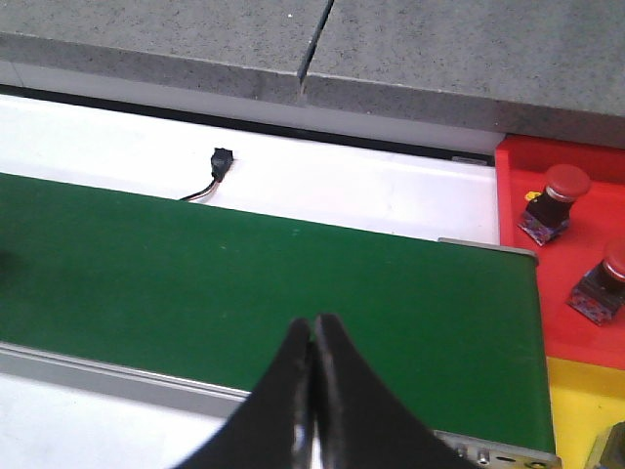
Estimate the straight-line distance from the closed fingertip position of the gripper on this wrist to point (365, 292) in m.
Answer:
0.25

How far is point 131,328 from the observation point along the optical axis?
344 mm

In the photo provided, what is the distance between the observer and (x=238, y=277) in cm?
36.9

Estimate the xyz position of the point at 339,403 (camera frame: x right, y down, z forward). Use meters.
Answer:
(0.005, 0.028, 0.076)

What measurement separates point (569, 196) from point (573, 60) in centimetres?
18.0

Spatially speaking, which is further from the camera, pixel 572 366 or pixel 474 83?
pixel 474 83

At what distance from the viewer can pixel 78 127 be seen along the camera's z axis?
0.58 meters

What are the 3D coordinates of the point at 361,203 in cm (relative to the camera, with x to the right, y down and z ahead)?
(5.5, -2.1, 50.8)

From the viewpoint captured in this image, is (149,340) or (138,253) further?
(138,253)

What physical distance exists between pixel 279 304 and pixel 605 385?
0.26 m

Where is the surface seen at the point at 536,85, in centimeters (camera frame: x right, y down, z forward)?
(22.4, -13.6, 47.8)

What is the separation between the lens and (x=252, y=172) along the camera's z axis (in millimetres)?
536

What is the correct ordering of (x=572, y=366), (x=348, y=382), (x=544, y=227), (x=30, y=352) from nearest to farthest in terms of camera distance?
(x=348, y=382) < (x=30, y=352) < (x=572, y=366) < (x=544, y=227)

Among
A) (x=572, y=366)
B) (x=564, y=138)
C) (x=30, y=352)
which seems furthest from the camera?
(x=564, y=138)

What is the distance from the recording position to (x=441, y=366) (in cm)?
32.7

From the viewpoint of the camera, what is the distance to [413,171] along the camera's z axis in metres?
0.54

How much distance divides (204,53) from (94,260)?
0.831 feet

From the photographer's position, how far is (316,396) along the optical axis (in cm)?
9.3

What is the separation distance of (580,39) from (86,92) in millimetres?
576

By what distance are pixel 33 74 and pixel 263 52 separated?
29.8 centimetres

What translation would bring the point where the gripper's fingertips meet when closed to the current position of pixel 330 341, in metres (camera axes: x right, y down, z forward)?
(0.001, -0.008, -0.019)

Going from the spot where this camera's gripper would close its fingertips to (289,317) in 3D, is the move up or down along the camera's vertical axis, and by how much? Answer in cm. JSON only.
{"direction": "down", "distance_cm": 3.6}

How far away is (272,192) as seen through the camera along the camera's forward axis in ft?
1.70

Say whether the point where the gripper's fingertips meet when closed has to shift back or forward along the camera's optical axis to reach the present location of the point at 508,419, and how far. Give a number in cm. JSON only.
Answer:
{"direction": "forward", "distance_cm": 18.9}

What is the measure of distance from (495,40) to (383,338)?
37.0cm

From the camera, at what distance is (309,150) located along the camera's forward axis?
55.7 centimetres

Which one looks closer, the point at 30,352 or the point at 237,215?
the point at 30,352
